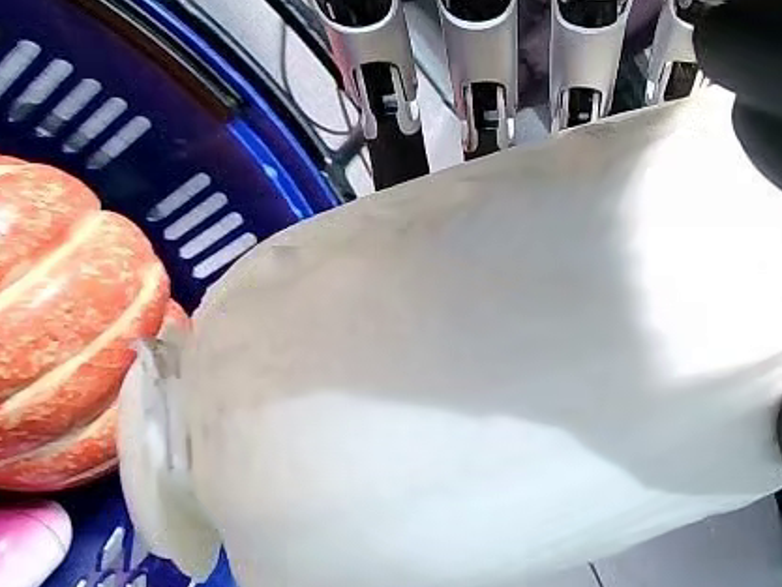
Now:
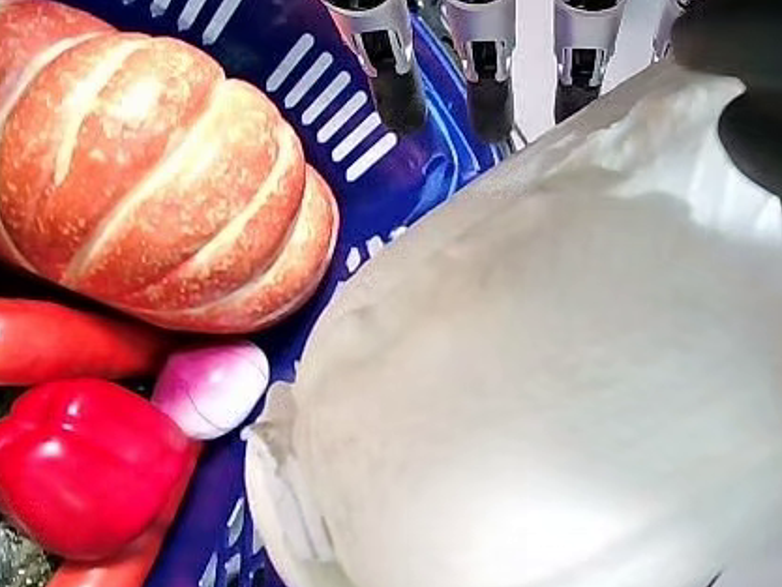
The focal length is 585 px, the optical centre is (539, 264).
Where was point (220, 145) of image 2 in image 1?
[68, 281]
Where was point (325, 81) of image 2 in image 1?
[214, 219]
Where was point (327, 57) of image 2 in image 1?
[220, 197]
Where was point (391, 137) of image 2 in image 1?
hidden
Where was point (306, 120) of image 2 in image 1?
[185, 254]
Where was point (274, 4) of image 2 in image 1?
[176, 143]
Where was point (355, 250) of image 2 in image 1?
hidden
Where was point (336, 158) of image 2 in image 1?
hidden
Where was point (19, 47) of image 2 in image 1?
out of view
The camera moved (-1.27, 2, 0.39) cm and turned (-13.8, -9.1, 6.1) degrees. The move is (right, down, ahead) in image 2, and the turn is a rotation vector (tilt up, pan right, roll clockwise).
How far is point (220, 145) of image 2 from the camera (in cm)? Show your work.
In image 1: (68, 281)
Lens distortion: small
Corrected for the turn = (68, 281) rotated by (13.8, 9.1, -6.1) degrees = (197, 185)
Disparity in y = 185 - 145 = 40 px
Pixels from centre = 185 - 264 = -79 px
Depth = (focal length * move down - pixels from centre * move ahead) / disparity = (585 * 2 - (-79) * 0.39) / 40 = (1170 - (-30.81)) / 40 = 1200.81 / 40 = 30.0 cm
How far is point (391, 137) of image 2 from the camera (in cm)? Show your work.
In image 1: hidden, so can't triangulate
Depth ≈ 40.0 cm
